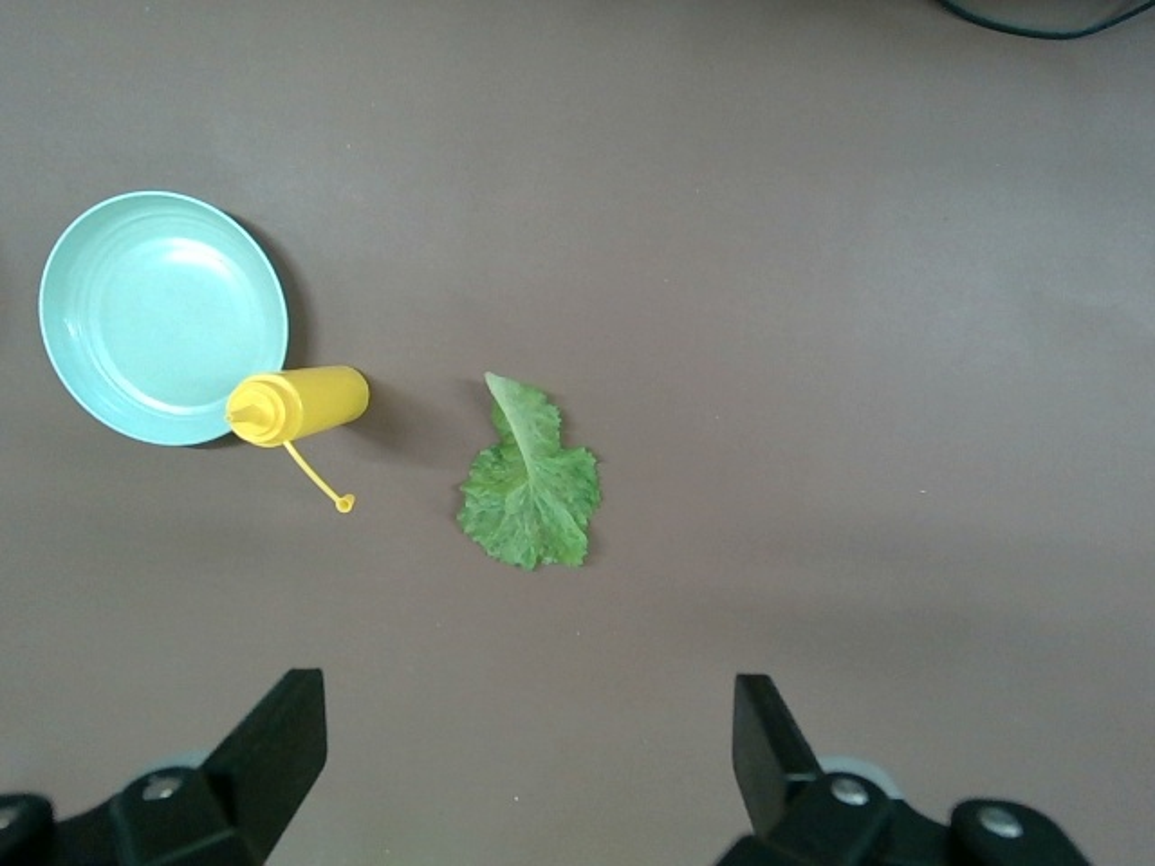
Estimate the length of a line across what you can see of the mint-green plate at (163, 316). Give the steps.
Actual size ≈ 20.0 cm
Edge pixels: (83, 408), (237, 221)
Size in pixels = sqrt((237 - 83)^2 + (408 - 221)^2) = 242 px
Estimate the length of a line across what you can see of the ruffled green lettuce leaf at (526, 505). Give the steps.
Actual size ≈ 14.2 cm
Edge pixels: (513, 565), (551, 403)
Size in pixels = sqrt((551 - 513)^2 + (565 - 403)^2) = 166 px
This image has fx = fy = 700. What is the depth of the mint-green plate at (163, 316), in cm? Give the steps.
Depth = focal length * actual size / size in pixels = 700 * 20.0 / 242 = 57.9 cm
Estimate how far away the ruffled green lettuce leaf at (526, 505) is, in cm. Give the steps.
Depth = focal length * actual size / size in pixels = 700 * 14.2 / 166 = 59.9 cm
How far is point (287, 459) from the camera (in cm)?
58.9
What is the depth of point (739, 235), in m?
0.55
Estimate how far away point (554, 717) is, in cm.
61.8
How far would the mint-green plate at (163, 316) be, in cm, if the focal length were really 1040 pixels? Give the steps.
Depth = focal length * actual size / size in pixels = 1040 * 20.0 / 242 = 86.0 cm
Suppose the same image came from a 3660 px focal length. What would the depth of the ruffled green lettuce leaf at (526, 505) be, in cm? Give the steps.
Depth = focal length * actual size / size in pixels = 3660 * 14.2 / 166 = 313.1 cm
